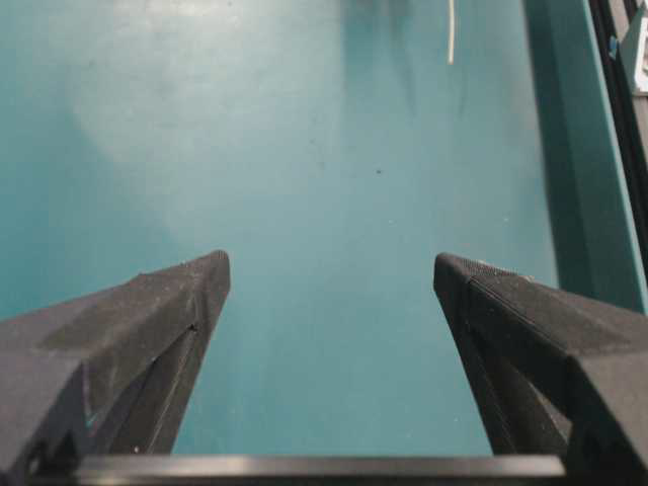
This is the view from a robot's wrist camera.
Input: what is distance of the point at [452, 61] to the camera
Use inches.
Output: It's 12.7 inches away.
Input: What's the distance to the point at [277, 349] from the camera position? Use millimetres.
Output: I'd estimate 252 millimetres.
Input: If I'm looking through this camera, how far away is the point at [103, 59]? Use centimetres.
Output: About 32.8 centimetres from the camera.
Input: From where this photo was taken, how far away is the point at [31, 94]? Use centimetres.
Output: That's 31.8 centimetres.
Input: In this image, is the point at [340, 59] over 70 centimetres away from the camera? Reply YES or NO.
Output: NO
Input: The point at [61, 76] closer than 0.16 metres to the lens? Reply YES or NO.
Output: NO
